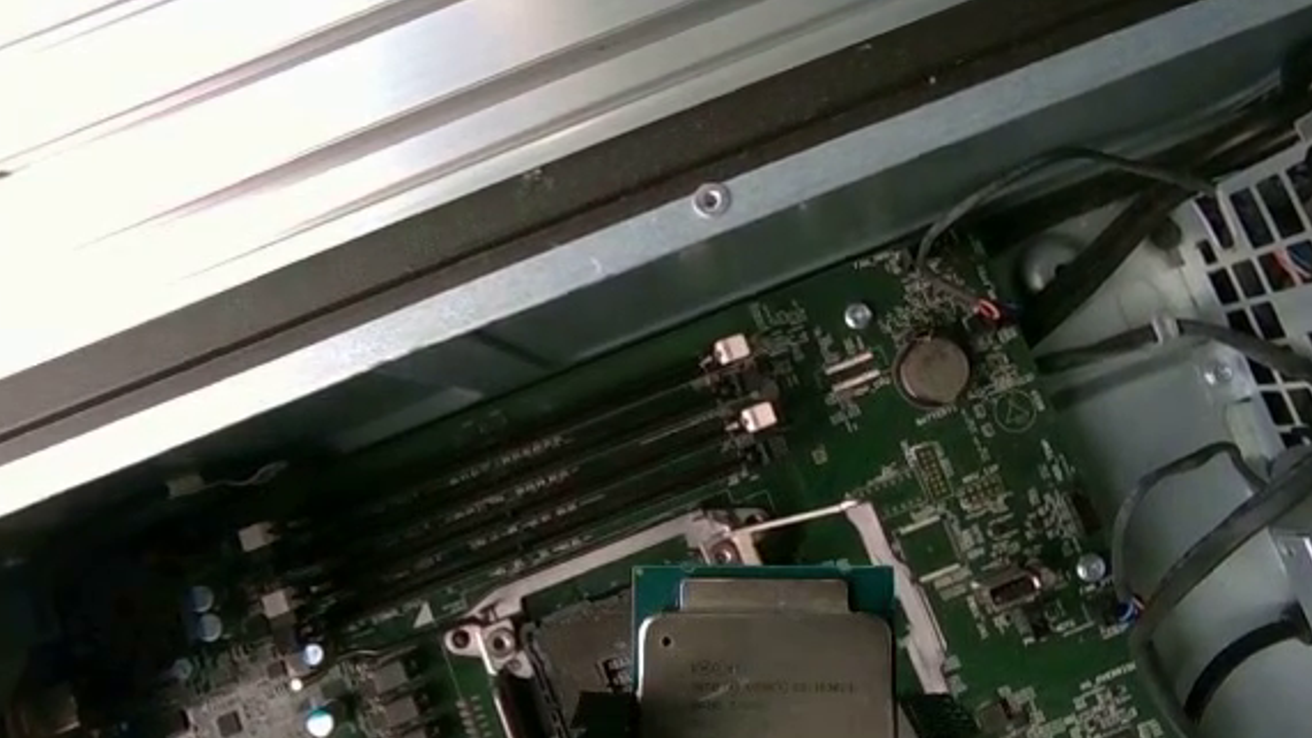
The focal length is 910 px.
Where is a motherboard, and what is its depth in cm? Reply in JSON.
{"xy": [405, 615], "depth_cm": 27.1}
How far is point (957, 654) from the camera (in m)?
0.266
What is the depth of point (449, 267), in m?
0.129
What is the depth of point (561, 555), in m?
0.271
